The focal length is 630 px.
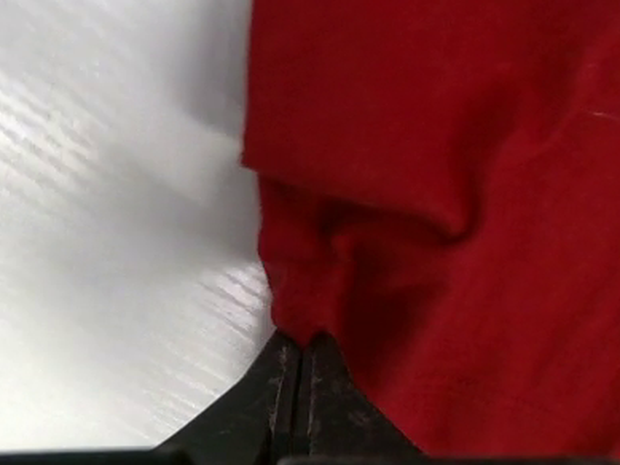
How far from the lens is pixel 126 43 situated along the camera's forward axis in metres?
0.14

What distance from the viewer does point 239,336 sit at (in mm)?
176

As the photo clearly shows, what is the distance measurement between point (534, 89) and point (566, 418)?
111 mm

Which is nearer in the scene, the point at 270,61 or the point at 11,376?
the point at 270,61

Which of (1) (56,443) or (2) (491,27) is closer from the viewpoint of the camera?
(2) (491,27)

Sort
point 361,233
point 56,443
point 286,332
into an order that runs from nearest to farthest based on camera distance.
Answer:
1. point 286,332
2. point 361,233
3. point 56,443

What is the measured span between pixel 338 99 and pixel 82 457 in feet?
0.40

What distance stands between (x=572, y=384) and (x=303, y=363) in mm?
122

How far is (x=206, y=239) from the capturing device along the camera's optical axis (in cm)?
16.4

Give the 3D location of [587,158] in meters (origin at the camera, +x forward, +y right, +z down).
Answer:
(0.172, 0.077, -0.021)

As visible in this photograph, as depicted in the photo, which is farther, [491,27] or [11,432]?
[11,432]

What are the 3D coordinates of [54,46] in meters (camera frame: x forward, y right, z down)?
(0.141, -0.056, -0.041)

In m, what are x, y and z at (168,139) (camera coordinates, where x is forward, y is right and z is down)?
(0.153, -0.034, -0.022)

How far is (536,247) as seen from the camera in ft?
0.58

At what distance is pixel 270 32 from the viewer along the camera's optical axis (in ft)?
0.47

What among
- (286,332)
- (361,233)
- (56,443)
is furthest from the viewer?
(56,443)

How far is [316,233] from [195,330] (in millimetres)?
45

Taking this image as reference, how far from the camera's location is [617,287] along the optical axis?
188mm

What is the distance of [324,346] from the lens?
125 millimetres

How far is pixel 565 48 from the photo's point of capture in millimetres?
157

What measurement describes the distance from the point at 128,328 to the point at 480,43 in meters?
0.12

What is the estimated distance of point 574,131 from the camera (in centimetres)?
16.7
